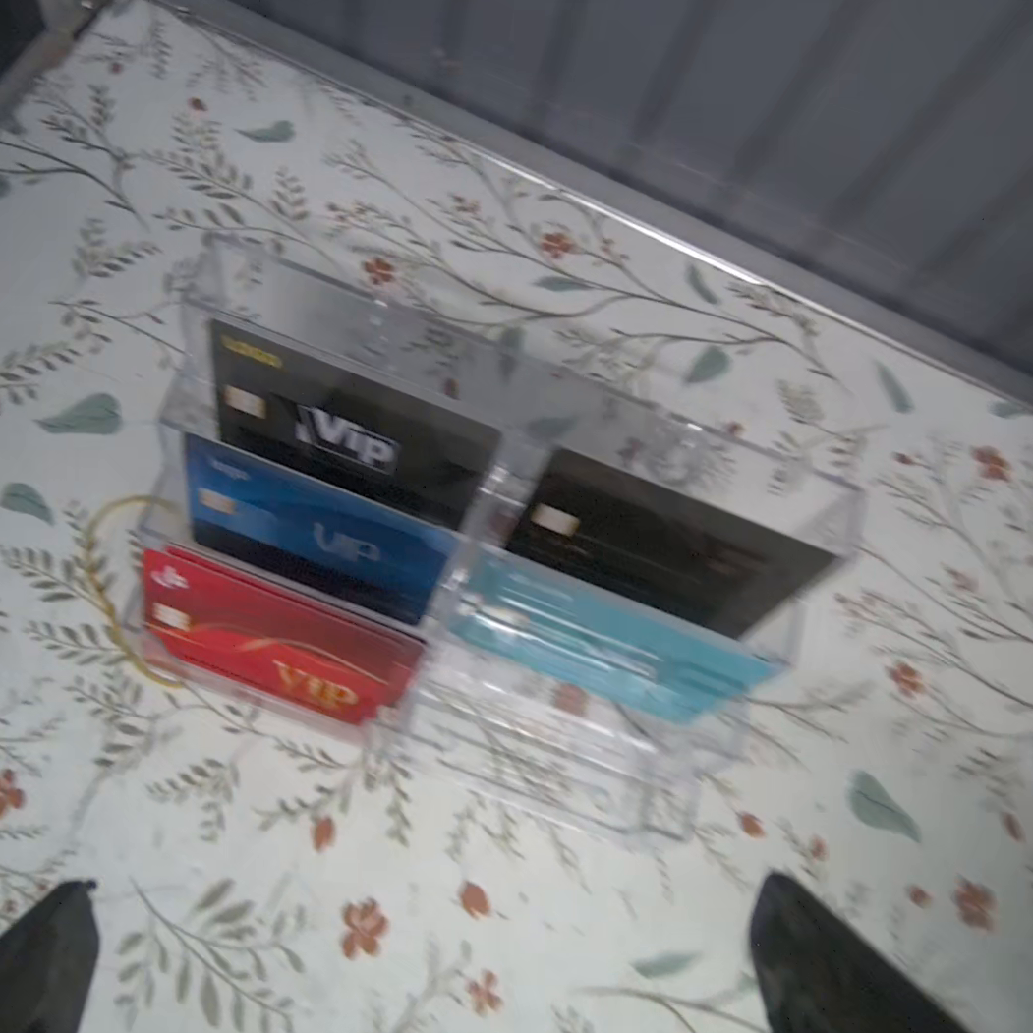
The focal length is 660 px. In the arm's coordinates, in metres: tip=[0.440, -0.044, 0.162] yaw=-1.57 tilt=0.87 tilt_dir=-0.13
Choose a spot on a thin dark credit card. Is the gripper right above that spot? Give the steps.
Thin dark credit card: at (298, 411)
Going straight down, the gripper lands at: (349, 869)
Error right in the picture ≈ -0.025 m
Error up in the picture ≈ 0.119 m
Picture right, in the arm's axes = (cos(yaw), sin(yaw)) = (cos(-1.57), sin(-1.57)) = (0.001, -1.000)
Picture up, in the arm's axes = (-sin(yaw), cos(yaw)) = (1.000, 0.001)
Move = error right × picture right + error up × picture up = -0.025 × (0.001, -1.000) + 0.119 × (1.000, 0.001) = (0.119, 0.025) m
Target = tip + move = (0.440, -0.044) + (0.119, 0.025) = (0.559, -0.019) m
Distance to move = √(0.119² + 0.025²) = 0.122 m
Lined up (within 0.02 m)? 0.122 ≥ 0.02, so no
